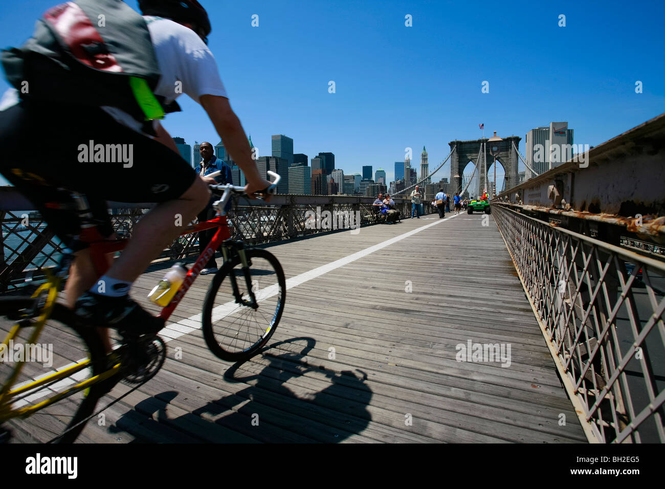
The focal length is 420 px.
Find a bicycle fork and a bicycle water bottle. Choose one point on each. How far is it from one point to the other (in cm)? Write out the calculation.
Bicycle fork: at (245, 273), depth ≈ 238.5 cm
Bicycle water bottle: at (168, 285), depth ≈ 186.5 cm
Offset across the image ≈ 23.7 cm
Depth offset = 238.5 - 186.5 = 52.0 cm
Straight-line distance = √(offset across the image² + depth offset²) = √(23.7² + 52.0²) = 57.1 cm
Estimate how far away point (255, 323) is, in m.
2.558
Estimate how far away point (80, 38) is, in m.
1.437
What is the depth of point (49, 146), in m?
1.495
